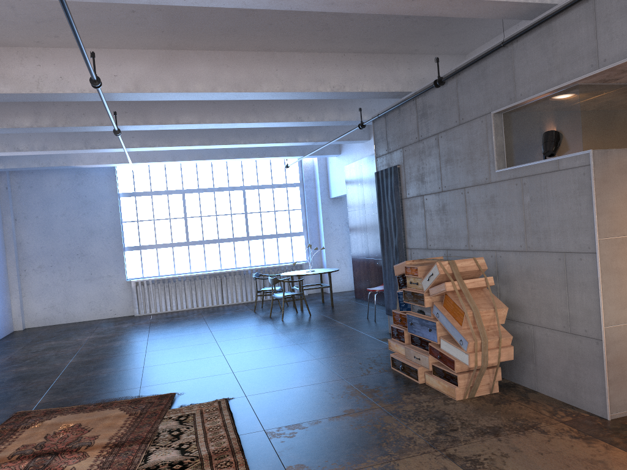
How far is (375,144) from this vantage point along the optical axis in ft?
27.4

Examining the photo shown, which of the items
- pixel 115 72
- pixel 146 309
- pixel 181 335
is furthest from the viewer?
pixel 146 309

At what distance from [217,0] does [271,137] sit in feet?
21.7

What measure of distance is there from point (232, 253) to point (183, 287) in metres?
1.52

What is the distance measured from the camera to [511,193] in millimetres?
5231

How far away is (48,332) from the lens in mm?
11571

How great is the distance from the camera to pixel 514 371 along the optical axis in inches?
215

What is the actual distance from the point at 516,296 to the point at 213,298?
31.7 feet

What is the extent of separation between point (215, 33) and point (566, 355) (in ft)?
16.0

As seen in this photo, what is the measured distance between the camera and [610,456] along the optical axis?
12.1 feet

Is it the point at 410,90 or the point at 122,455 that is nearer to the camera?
the point at 122,455

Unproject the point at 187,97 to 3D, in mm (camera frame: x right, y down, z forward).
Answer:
(-1842, -1846, 6702)

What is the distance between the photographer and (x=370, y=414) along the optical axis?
4904 mm

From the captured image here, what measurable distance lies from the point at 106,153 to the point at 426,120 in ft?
25.3

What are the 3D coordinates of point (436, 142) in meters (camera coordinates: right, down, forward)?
(1.20, -1.26, 6.53)

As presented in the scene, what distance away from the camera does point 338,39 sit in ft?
21.5

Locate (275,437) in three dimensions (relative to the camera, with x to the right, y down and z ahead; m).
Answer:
(-0.51, 1.59, 4.52)

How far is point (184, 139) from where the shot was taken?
10137 mm

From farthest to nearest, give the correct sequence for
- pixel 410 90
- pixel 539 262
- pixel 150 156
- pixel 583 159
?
pixel 150 156 → pixel 410 90 → pixel 539 262 → pixel 583 159

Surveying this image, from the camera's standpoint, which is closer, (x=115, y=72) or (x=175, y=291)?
(x=115, y=72)

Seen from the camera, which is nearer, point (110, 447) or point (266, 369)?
point (110, 447)

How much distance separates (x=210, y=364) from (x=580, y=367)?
4.74 metres

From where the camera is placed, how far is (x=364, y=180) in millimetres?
11703
